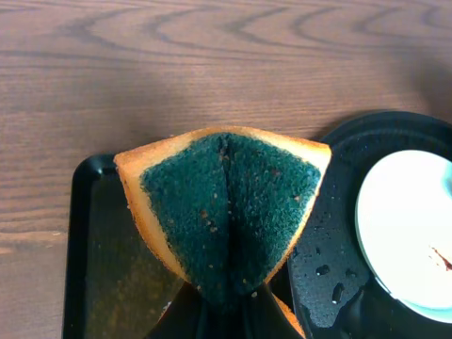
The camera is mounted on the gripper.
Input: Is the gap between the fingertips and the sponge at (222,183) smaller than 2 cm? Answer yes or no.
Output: no
